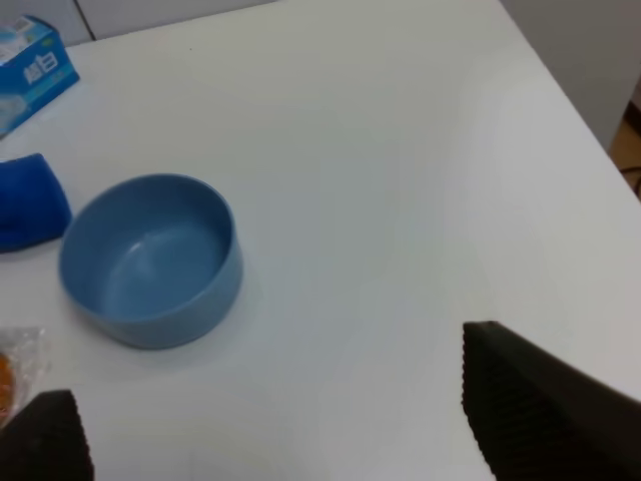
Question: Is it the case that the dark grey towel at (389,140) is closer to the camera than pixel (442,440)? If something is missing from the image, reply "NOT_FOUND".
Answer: NOT_FOUND

